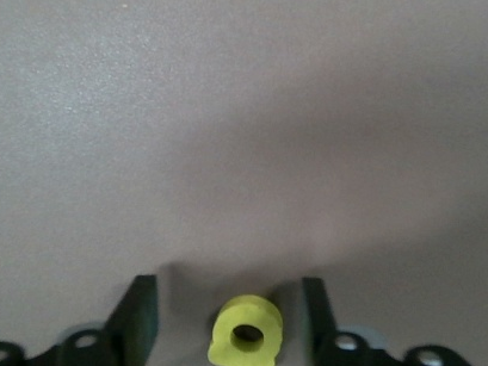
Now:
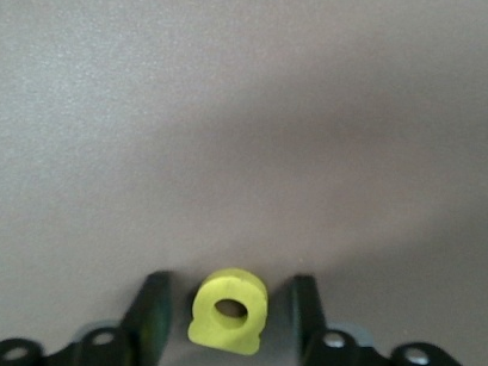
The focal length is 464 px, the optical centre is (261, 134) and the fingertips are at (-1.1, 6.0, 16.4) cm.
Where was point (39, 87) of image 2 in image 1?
[47, 92]
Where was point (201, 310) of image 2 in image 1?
[220, 335]
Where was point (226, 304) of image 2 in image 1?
[244, 329]
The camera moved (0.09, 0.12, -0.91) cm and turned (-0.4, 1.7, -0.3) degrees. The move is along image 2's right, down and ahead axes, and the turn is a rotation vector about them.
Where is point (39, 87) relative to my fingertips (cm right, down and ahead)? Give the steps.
In image 1: (47, 92)
Lens distortion: small
Without the rotation = (47, 92) rotated by (0.4, -1.7, 0.3) degrees = (30, 87)
Disparity in x = 30 − 39 = -9 px, too small to triangulate
Depth ≈ 15.3 cm
Right of the camera = (x − centre x) × depth / focal length = (39 − 261) × 15.3 / 464 = -7.3 cm
Down from the camera = (y − centre y) × depth / focal length = (87 − 134) × 15.3 / 464 = -1.5 cm
Offset = (right, down, depth) − fingertips = (-7.3, -1.5, 15.3) − (-1.1, 6.0, 16.4) = (-6.2, -7.5, -1.1) cm
Between the fingers? no
